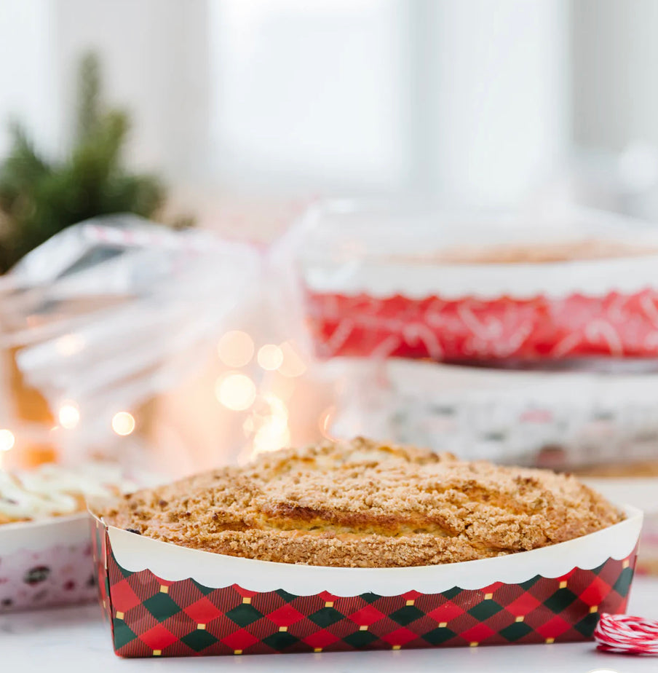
[request] Does the camera see pixel column 129, row 451 from a shorter distance than pixel column 498, row 572?
[A] No
[B] Yes
[reply] [A] No
[request] What's the as-the-crow-flies distance from pixel column 129, row 451 to the baked loaf crust located at column 367, row 508?
[A] 16 cm
[B] 39 cm
[C] 10 cm
[D] 25 cm
[reply] [D] 25 cm
[request] Compute the depth of the holiday print paper tray located at column 354, row 599 in camera coordinates.
[A] 106 cm
[B] 32 cm
[C] 72 cm
[D] 48 cm
[reply] [D] 48 cm
[request] What depth does the camera see the baked loaf crust located at column 367, row 508 at?
[A] 49 cm
[B] 35 cm
[reply] [A] 49 cm
